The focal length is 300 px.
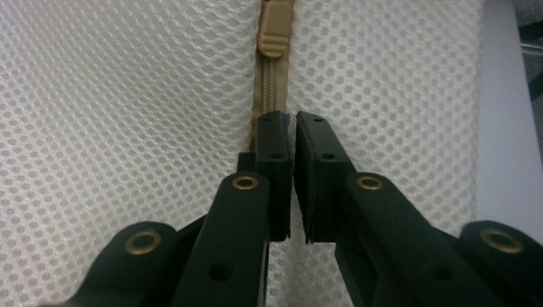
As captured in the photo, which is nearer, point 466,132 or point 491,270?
point 491,270

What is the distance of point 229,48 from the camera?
0.397ft

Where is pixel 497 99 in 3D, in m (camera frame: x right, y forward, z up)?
(0.111, 0.145, 0.027)

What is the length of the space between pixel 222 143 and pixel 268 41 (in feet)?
0.141

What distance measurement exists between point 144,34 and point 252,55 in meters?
0.050

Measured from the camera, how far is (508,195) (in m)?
0.126

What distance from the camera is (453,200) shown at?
11.6cm

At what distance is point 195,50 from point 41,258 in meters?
0.105

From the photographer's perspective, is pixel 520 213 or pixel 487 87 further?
pixel 487 87

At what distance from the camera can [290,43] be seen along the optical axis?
0.373 ft

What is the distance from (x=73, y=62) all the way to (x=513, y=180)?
0.206 m

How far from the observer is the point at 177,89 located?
4.98 inches

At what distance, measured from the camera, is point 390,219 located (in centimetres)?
5.8

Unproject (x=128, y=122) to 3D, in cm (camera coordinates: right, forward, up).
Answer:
(-6.5, 13.4, 1.4)

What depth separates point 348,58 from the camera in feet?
0.402

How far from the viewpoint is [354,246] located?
0.231 feet

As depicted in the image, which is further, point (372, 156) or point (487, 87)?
point (487, 87)

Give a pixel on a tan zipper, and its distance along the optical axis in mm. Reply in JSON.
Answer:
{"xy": [272, 89], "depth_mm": 114}
